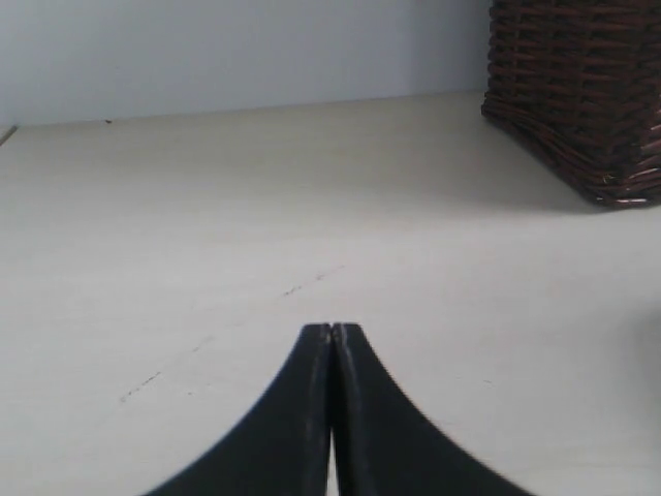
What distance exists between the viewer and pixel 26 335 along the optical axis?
367 millimetres

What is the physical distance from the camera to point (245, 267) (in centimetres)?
41.3

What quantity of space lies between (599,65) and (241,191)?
1.092 ft

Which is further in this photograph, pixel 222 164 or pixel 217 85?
pixel 217 85

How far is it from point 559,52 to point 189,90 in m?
0.44

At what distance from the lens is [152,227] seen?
1.532 ft

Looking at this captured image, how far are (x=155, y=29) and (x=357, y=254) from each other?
0.40 m

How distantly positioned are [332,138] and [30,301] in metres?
0.35

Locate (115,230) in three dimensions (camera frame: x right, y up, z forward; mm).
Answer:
(-195, -5, 468)

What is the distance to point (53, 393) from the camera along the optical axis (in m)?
0.32

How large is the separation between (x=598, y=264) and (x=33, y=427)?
1.313 feet

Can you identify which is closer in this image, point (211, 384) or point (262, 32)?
point (211, 384)

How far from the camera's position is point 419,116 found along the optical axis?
629mm

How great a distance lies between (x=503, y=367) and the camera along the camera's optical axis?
0.32 m

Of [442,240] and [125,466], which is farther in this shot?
[442,240]

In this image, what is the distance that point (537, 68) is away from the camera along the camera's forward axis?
1.583ft

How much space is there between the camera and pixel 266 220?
1.524 feet

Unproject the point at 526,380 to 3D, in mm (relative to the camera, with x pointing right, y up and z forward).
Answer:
(119, -94, 308)

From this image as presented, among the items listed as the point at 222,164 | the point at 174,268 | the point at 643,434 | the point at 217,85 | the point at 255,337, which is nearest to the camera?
the point at 643,434

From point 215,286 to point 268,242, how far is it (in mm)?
65

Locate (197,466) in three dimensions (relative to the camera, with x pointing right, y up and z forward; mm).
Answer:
(-16, -30, 64)

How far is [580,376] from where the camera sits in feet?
1.01

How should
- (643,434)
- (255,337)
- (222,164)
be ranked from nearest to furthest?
(643,434), (255,337), (222,164)
